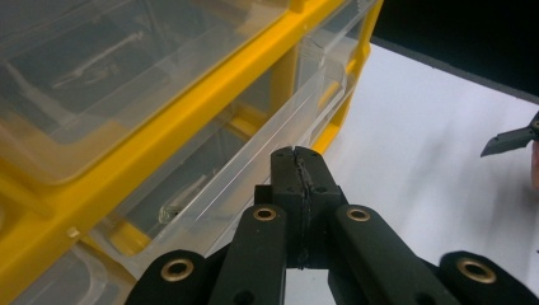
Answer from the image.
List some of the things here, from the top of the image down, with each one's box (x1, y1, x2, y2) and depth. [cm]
clear plastic drawer: [301, 0, 375, 112], 15.2 cm
dark pointed tool: [481, 112, 539, 156], 25.8 cm

